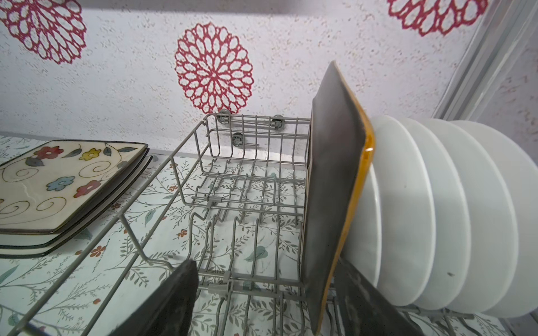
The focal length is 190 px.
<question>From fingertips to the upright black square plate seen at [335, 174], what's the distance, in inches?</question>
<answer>approximately 2.3 in</answer>
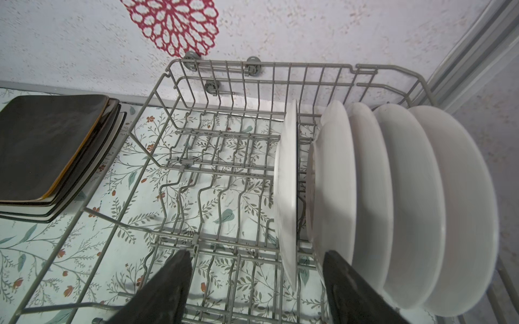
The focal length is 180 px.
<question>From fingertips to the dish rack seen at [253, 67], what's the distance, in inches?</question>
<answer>approximately 12.8 in</answer>
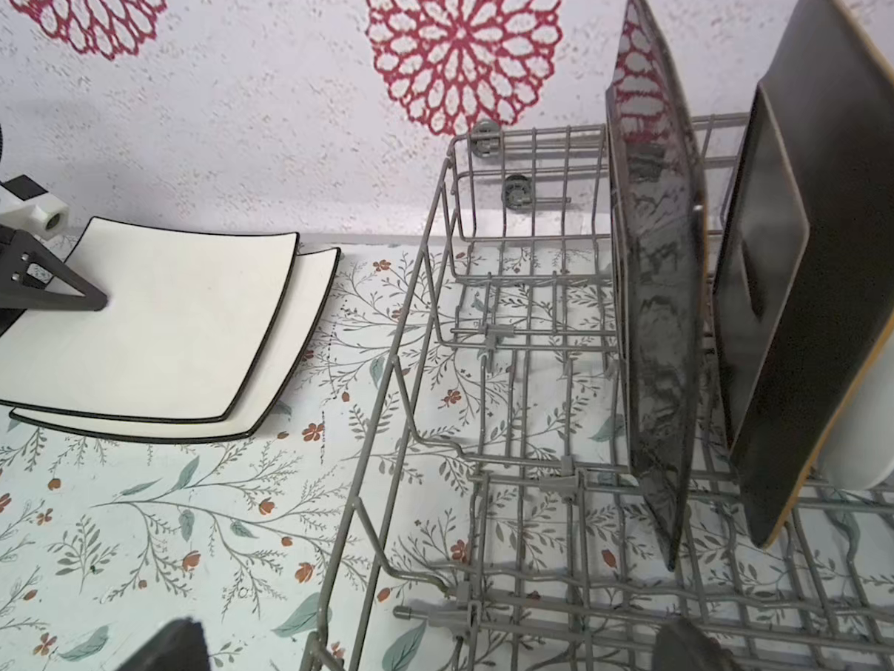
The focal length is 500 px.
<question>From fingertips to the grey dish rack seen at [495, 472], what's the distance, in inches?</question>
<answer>approximately 9.5 in</answer>
